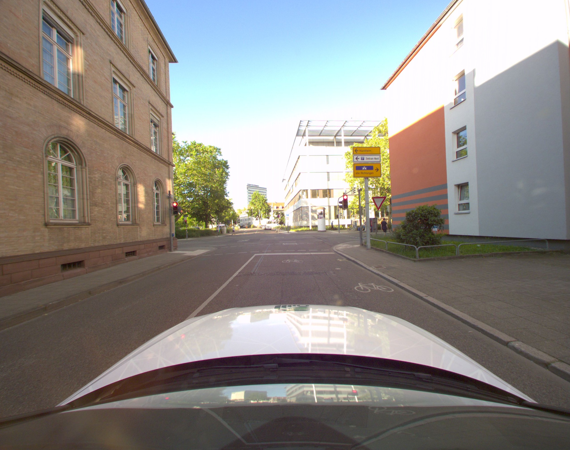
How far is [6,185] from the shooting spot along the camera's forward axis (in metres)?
5.40

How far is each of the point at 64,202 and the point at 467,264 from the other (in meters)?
13.3

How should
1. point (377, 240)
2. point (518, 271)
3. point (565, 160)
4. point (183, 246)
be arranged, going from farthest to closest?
point (183, 246), point (377, 240), point (565, 160), point (518, 271)

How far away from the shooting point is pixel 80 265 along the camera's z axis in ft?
24.7

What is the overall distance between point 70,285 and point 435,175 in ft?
55.5

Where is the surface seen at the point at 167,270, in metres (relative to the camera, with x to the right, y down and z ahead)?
(-4.89, 1.84, 8.57)

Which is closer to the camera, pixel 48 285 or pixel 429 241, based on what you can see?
pixel 48 285

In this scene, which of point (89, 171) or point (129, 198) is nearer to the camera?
point (89, 171)

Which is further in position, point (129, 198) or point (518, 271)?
point (129, 198)

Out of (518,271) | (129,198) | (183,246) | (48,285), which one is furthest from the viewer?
(183,246)

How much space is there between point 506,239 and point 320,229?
27.4 meters

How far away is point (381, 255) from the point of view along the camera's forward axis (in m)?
9.25

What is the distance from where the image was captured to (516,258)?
22.8 feet

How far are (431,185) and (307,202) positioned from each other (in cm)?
3458

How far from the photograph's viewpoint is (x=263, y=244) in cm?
1695

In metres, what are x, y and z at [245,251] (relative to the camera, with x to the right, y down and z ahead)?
(-2.61, 1.67, 12.92)

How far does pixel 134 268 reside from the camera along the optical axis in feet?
27.5

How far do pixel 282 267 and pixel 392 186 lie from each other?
13.2 meters

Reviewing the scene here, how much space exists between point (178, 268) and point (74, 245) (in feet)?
10.9

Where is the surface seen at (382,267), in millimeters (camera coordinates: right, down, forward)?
(3187, 1457, 7234)

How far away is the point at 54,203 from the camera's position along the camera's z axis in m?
7.01

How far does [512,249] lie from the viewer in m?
7.67

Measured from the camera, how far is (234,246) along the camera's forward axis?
1644 cm
